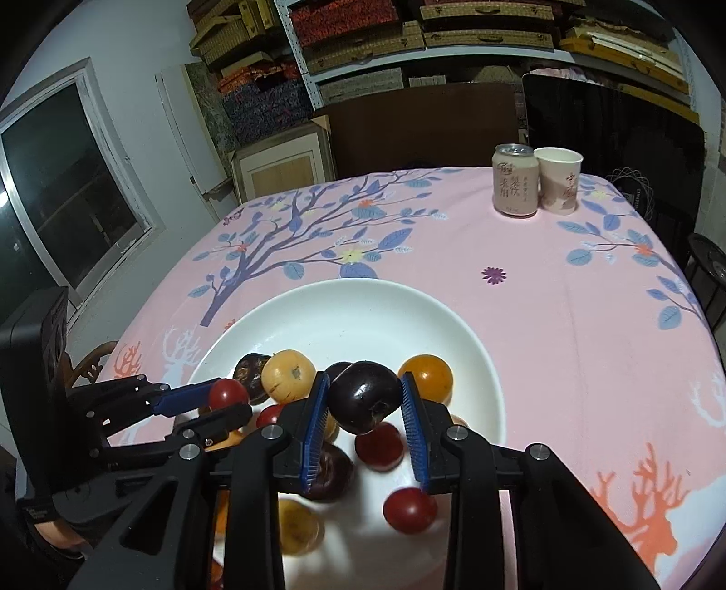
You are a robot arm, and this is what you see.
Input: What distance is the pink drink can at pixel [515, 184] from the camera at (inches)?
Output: 11.5
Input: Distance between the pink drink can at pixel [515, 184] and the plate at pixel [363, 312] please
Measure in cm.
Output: 25.4
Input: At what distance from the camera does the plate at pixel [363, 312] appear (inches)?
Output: 9.8
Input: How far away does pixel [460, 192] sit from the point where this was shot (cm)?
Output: 39.3
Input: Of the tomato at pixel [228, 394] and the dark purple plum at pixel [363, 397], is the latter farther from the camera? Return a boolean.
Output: false
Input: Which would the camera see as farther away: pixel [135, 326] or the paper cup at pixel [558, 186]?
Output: pixel [135, 326]
